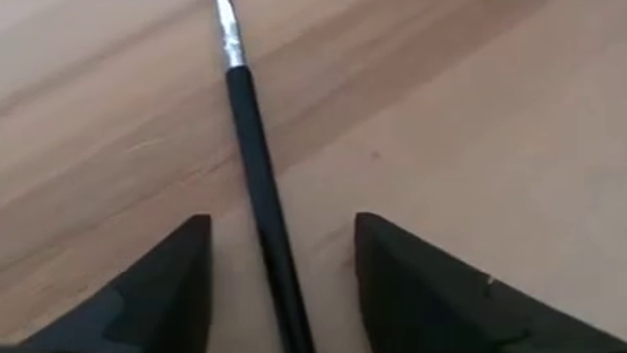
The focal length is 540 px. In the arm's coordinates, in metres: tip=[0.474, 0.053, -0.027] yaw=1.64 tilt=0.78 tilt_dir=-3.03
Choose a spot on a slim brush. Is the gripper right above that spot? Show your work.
Slim brush: pixel (250, 146)
Spot straight below the gripper: (287, 244)
Offset right in the picture ≈ -0.007 m
Offset up in the picture ≈ 0.010 m
Picture right, in the arm's axes = (cos(yaw), sin(yaw)) = (cos(1.64), sin(1.64)) = (-0.069, 0.998)
Picture up, in the arm's axes = (-sin(yaw), cos(yaw)) = (-0.998, -0.069)
Move = offset right · picture right + offset up · picture up = -0.007 · (-0.069, 0.998) + 0.010 · (-0.998, -0.069) = (-0.009, -0.008) m
Target = tip + move = (0.474, 0.053) + (-0.009, -0.008) = (0.465, 0.045) m
Distance to move = √((-0.009)² + (-0.008)²) = 0.012 m
Lined up (within 0.02 m)? 0.012 < 0.02, so yes
